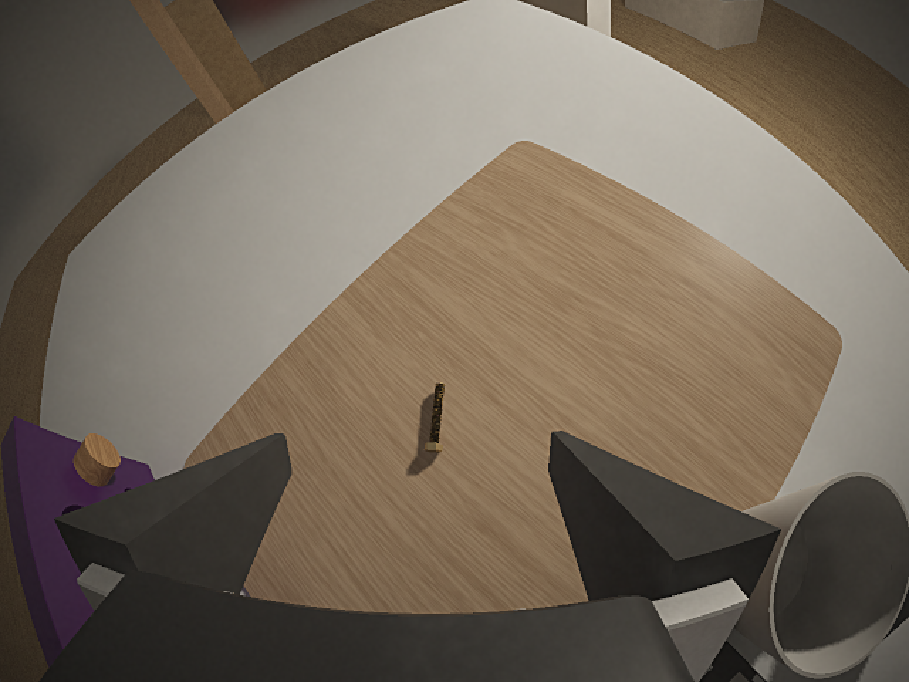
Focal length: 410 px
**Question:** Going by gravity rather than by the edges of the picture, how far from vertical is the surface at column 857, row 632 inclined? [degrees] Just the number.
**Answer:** 3

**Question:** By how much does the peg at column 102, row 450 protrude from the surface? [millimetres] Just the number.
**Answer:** 21

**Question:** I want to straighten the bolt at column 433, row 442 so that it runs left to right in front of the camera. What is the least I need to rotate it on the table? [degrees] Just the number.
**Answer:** 85

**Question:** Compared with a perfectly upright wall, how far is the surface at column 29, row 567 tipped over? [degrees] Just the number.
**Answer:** 88

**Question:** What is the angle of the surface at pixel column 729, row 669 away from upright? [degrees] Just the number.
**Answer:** 90

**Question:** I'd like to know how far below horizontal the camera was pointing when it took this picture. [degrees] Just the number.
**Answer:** 62

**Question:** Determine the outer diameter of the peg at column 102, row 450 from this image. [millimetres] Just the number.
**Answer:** 32

